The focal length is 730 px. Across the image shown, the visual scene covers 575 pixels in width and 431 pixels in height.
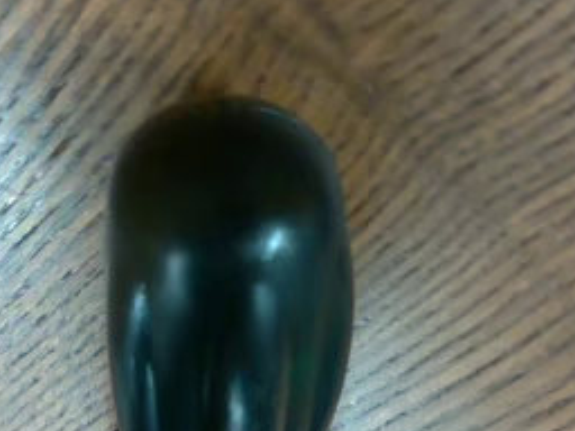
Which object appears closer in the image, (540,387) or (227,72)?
(227,72)

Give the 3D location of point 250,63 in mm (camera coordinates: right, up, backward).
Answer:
(-4, 14, -67)

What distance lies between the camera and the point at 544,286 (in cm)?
8.4

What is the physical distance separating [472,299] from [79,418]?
5.0 centimetres

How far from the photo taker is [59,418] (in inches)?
3.57

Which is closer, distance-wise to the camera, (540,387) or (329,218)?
(329,218)

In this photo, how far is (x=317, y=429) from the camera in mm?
71

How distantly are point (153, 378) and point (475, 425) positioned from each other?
1.91 inches

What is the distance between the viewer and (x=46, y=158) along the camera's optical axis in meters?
0.071

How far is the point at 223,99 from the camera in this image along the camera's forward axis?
68 millimetres

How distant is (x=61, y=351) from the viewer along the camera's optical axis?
8.4 centimetres

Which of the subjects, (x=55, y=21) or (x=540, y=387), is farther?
(x=540, y=387)

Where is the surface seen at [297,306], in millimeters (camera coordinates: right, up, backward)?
(1, -8, -64)

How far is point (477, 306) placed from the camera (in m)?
0.085

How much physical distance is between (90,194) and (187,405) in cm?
2.4

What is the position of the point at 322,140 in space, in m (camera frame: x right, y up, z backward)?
(0.003, 0.007, -0.071)

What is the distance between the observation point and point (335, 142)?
0.072 m

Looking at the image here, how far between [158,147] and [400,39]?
0.079 feet

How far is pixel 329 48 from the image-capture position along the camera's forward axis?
0.218ft
